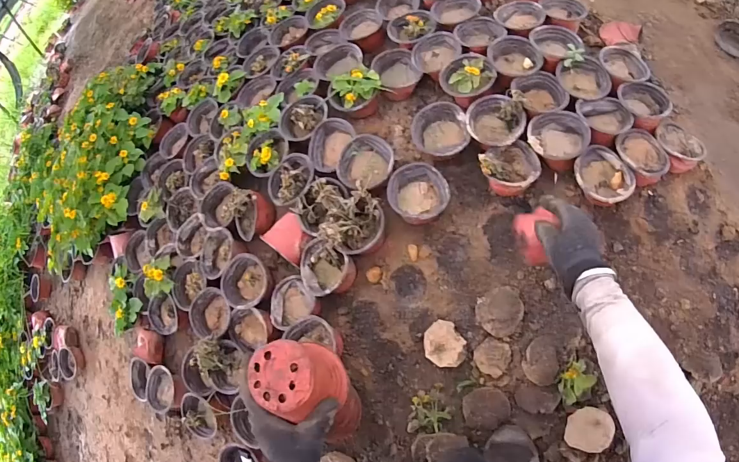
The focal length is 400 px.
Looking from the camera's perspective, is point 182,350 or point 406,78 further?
point 182,350

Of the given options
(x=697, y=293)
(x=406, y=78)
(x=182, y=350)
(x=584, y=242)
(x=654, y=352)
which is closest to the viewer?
(x=654, y=352)

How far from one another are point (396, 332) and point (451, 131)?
0.366 m

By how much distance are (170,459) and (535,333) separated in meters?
0.908

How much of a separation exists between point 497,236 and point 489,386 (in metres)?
0.248

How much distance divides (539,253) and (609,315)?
0.490 feet

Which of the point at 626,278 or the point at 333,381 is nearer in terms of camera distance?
the point at 333,381

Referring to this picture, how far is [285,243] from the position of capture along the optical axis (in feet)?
2.310

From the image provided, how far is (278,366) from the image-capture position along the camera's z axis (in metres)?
0.355

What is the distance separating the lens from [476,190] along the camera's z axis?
67.3cm

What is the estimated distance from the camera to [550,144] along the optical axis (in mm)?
604

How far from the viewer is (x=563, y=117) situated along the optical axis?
0.580 m

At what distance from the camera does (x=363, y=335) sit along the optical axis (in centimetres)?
67.0

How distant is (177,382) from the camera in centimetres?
83.4

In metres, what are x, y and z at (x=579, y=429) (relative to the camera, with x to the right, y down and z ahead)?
(0.297, 0.285, 0.460)

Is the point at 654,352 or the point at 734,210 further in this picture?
the point at 734,210

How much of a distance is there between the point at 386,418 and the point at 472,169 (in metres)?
0.461

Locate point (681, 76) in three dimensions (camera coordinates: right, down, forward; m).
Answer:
(0.620, -0.375, 0.604)

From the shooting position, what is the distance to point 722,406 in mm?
408

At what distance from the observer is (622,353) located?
0.320 m

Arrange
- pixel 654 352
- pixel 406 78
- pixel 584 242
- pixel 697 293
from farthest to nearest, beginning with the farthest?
pixel 406 78
pixel 697 293
pixel 584 242
pixel 654 352

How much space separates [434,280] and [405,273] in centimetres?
5.5

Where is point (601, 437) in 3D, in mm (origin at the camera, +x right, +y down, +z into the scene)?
(324, 293, 436)
